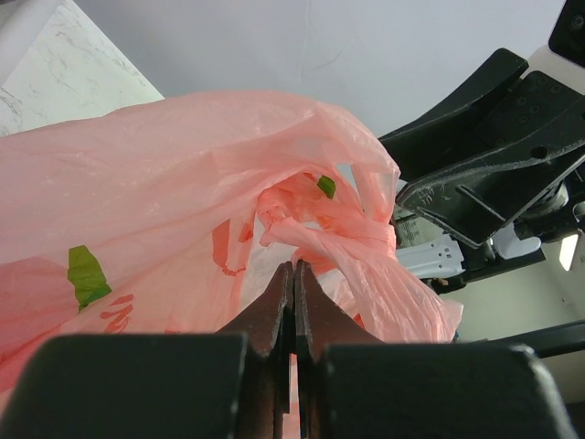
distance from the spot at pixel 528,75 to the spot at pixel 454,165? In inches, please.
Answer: 3.7 in
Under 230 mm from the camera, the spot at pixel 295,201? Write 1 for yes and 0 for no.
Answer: 1
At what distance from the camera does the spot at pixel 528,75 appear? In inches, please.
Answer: 8.7 in
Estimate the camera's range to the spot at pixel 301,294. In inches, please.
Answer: 4.1 in
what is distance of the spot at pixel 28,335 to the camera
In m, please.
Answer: 0.203 m
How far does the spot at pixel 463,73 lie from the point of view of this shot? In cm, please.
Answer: 60.3 cm
